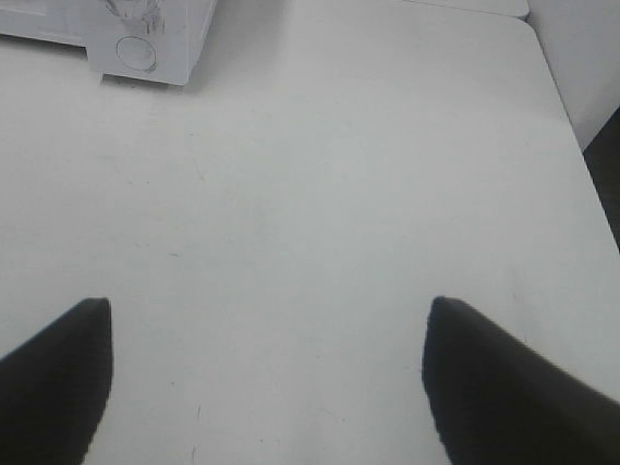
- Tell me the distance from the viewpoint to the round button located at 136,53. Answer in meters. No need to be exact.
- Approximately 0.49 m
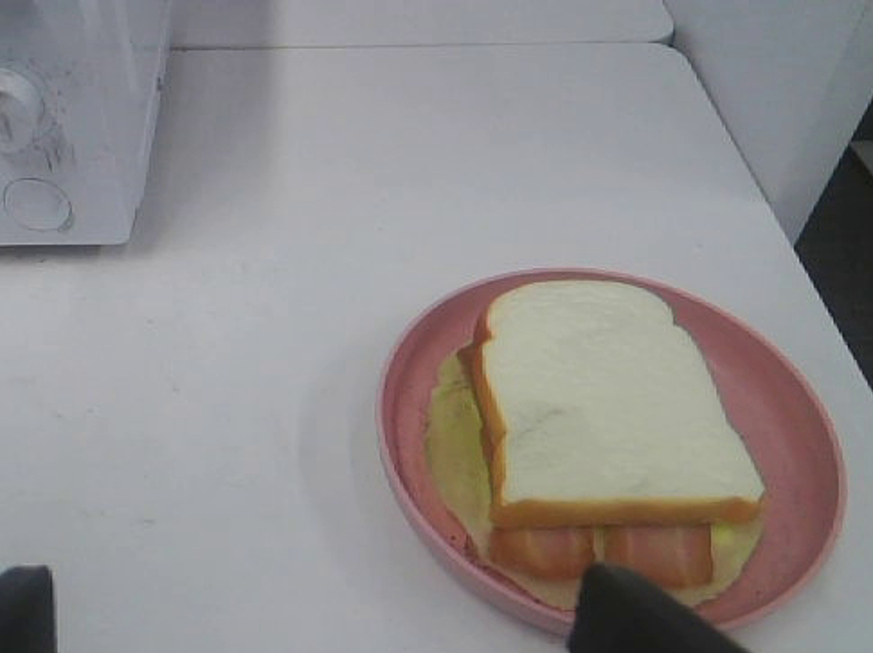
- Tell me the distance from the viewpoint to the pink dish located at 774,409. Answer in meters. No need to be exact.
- Approximately 0.43 m
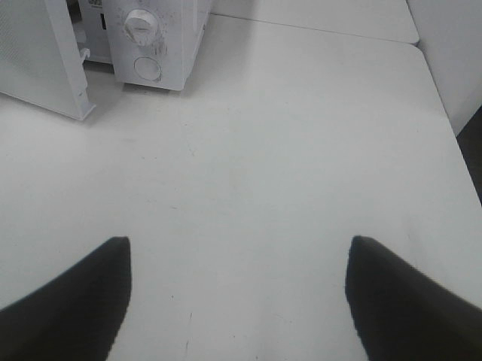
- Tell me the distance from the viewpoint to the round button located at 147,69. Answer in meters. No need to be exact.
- Approximately 0.49 m
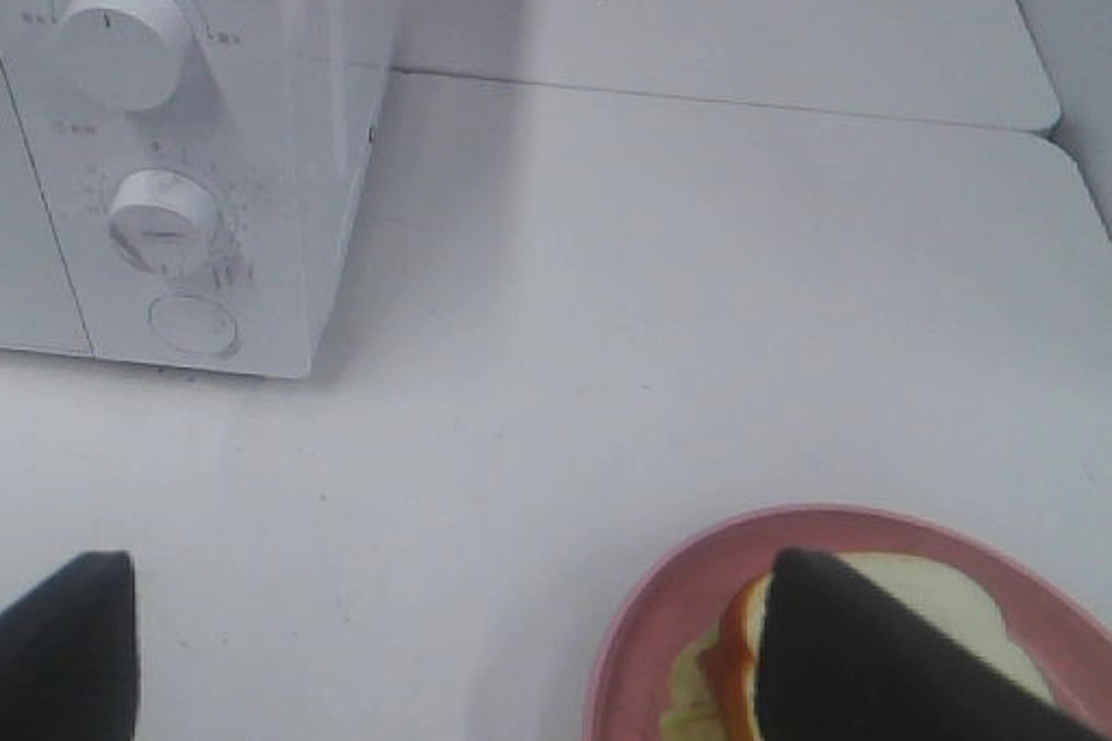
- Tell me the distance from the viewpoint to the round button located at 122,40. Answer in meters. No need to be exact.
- Approximately 0.32 m
